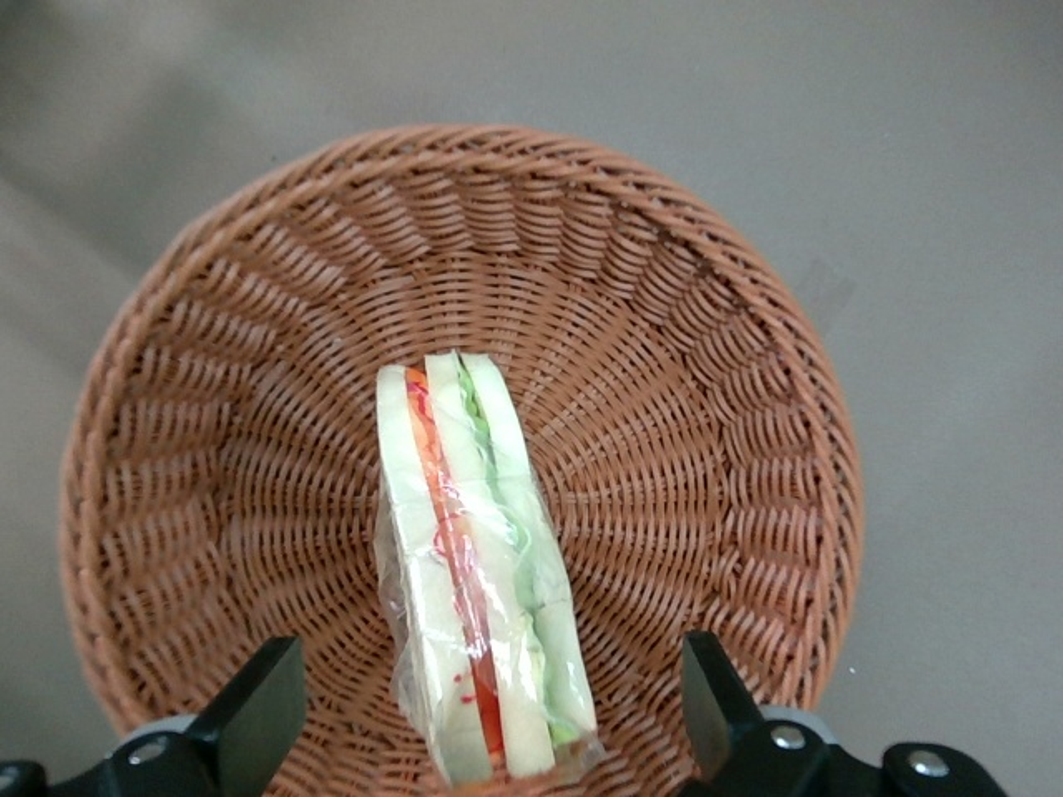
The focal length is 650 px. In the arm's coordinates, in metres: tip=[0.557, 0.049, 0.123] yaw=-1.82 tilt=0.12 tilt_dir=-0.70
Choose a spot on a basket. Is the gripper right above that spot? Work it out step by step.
Basket: pixel (676, 394)
Where the gripper would land: (490, 575)
Gap right in the picture ≈ 0.080 m
Gap up in the picture ≈ 0.050 m
Picture right, in the arm's axes = (cos(yaw), sin(yaw)) = (cos(-1.82), sin(-1.82)) = (-0.247, -0.969)
Picture up, in the arm's axes = (-sin(yaw), cos(yaw)) = (0.969, -0.247)
Move = gap right * picture right + gap up * picture up = 0.080 * (-0.247, -0.969) + 0.050 * (0.969, -0.247) = (0.029, -0.090) m
Goal = tip + move = (0.557, 0.049) + (0.029, -0.090) = (0.586, -0.041) m
Length of the move = sqrt(0.029^2 + (-0.090)^2) = 0.095 m
Lined up (within 0.02 m)? 0.095 >= 0.02, so no
